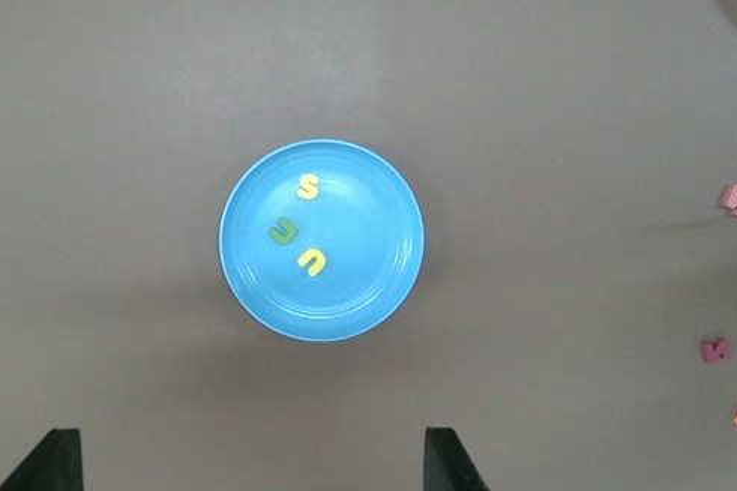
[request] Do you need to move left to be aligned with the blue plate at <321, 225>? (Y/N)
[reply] N.
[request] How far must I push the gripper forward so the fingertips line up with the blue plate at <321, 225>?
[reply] 41.8 cm from the fingertips.
